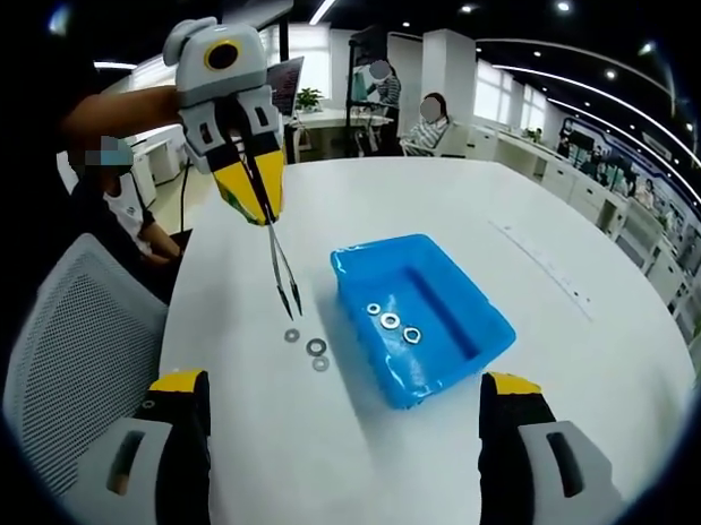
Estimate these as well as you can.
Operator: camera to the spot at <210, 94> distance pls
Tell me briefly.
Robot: The camera is separated from the spot at <210, 94> by 132 millimetres.
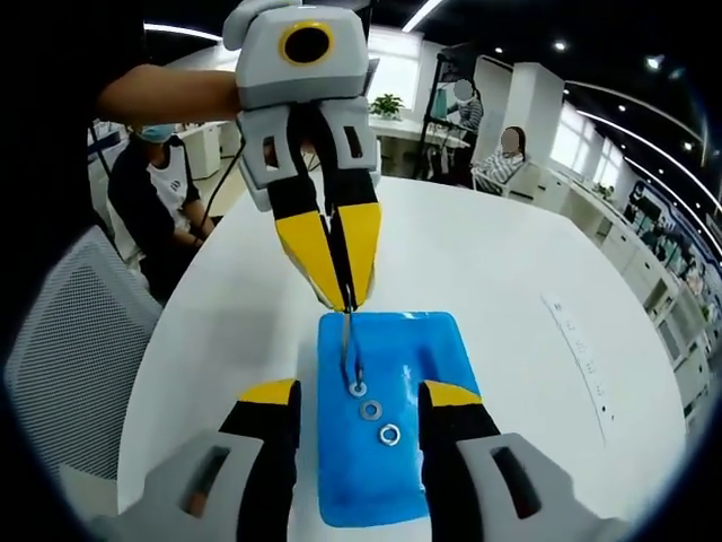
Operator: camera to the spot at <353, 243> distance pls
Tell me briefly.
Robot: The camera is separated from the spot at <353, 243> by 108 millimetres.
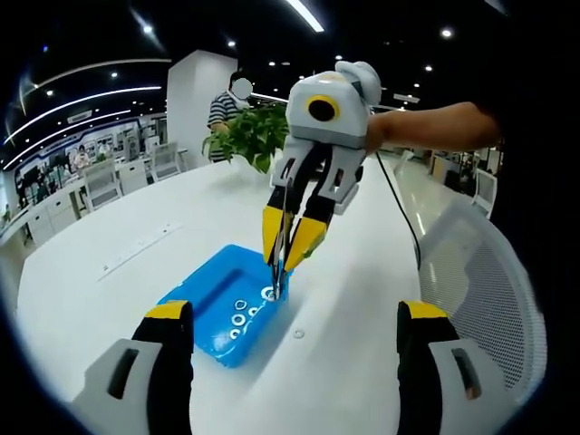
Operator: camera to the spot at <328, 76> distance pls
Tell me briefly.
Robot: The camera is separated from the spot at <328, 76> by 131 millimetres.
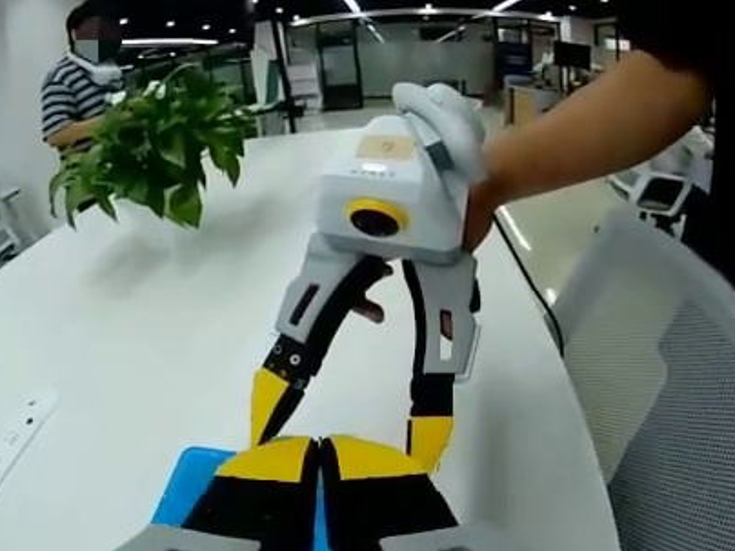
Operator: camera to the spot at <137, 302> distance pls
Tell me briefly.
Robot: The camera is separated from the spot at <137, 302> by 521 millimetres.
